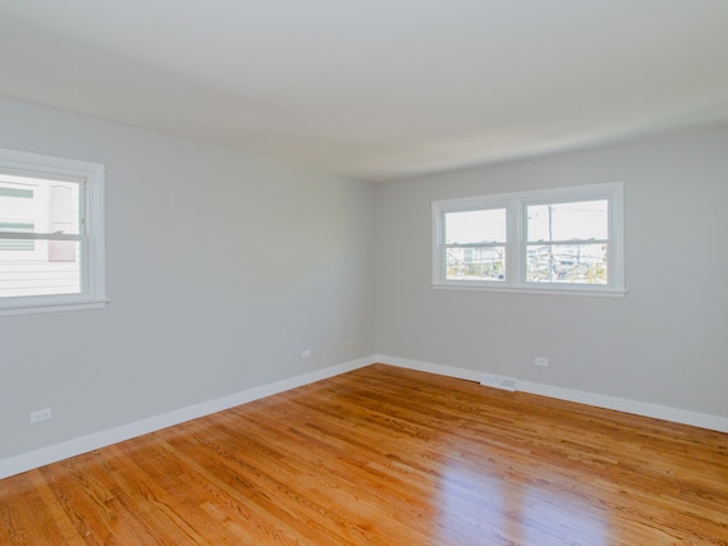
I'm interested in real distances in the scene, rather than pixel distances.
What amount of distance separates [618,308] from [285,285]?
11.1 feet

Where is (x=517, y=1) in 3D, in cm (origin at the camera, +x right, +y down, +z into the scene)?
(65, -115, 176)

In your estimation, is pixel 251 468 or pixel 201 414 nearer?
pixel 251 468

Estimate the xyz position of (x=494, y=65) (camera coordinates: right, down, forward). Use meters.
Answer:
(0.73, -1.17, 2.34)

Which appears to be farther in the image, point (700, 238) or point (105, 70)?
point (700, 238)

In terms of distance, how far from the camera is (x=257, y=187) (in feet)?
14.1

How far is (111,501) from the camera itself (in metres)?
2.47

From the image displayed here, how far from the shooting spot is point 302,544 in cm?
212

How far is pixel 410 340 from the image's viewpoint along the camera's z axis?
5.60 meters

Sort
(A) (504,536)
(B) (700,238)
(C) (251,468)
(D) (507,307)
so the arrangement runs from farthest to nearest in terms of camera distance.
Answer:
1. (D) (507,307)
2. (B) (700,238)
3. (C) (251,468)
4. (A) (504,536)

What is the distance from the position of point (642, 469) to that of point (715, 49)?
8.57 feet

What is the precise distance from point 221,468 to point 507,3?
318 cm

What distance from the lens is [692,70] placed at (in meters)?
2.43

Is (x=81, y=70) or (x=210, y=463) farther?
(x=210, y=463)

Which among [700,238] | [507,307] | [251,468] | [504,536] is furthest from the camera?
[507,307]

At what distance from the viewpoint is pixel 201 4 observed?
175 centimetres

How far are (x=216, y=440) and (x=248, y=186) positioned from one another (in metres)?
2.42

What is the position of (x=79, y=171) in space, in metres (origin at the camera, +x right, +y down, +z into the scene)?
(-2.15, -0.76, 3.09)

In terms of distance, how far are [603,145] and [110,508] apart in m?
4.83

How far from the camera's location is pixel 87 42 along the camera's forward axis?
205 cm

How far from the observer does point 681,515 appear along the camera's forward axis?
236 centimetres

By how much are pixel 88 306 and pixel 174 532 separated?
5.99ft

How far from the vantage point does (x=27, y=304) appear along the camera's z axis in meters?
2.85
